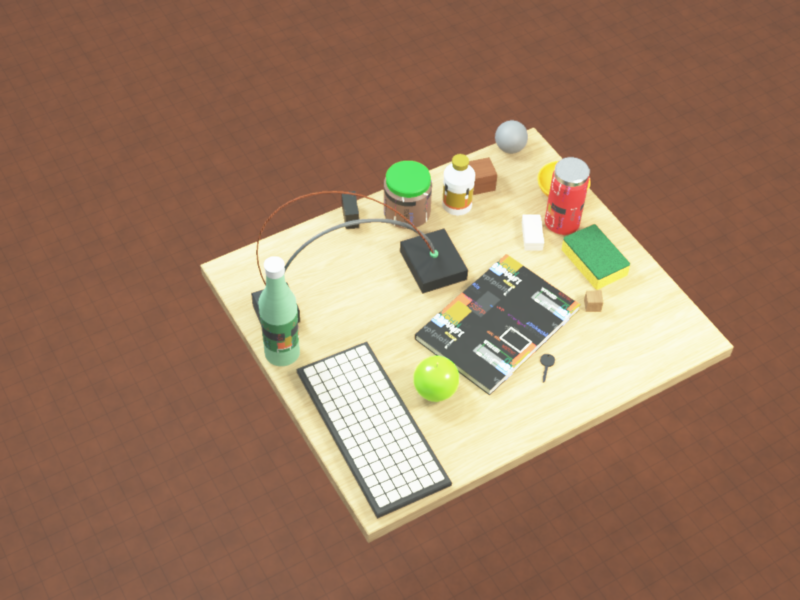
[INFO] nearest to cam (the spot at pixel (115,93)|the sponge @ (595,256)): sponge @ (595,256)
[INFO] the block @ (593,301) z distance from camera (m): 2.11
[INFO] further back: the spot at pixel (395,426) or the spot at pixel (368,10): spot at pixel (368,10)
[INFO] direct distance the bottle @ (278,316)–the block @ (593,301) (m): 0.55
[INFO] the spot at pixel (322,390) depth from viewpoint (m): 1.99
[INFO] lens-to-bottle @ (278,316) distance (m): 1.93
